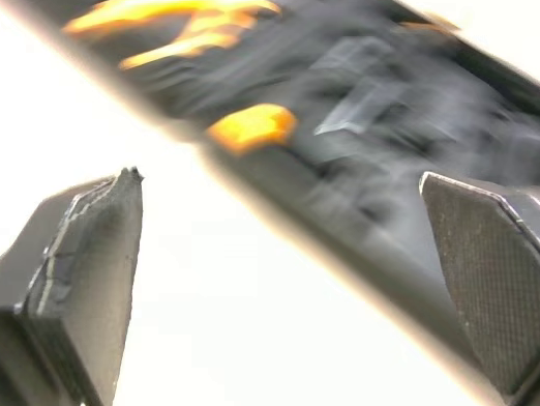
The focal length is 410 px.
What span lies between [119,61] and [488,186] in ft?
0.708

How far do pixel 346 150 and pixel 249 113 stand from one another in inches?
2.22

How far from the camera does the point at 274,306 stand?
0.554 ft

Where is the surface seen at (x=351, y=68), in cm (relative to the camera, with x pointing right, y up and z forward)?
(5.5, 9.1, 28.1)

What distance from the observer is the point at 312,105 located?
0.798ft

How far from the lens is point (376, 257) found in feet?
0.618

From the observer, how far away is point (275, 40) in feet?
0.918

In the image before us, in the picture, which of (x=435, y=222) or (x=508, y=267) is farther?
(x=435, y=222)

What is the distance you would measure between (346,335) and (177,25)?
0.690 feet

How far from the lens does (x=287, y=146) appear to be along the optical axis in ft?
0.706

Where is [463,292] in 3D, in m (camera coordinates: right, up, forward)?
(0.039, -0.018, 0.083)

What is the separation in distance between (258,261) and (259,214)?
0.027 meters

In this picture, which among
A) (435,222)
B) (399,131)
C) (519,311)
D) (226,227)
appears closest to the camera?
(519,311)

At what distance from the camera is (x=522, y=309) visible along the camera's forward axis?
2.60 inches

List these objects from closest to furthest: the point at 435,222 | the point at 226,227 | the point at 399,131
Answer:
1. the point at 435,222
2. the point at 226,227
3. the point at 399,131

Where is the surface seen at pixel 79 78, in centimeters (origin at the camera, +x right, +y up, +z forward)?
(-10.8, 7.0, 22.8)

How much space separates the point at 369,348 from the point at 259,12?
0.241 metres

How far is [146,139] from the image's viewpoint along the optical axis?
0.211 meters

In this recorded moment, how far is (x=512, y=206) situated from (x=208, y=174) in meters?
0.154

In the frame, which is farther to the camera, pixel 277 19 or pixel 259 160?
pixel 277 19

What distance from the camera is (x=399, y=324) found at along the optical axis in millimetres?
176

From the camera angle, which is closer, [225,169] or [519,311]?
[519,311]

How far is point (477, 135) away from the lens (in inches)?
10.71
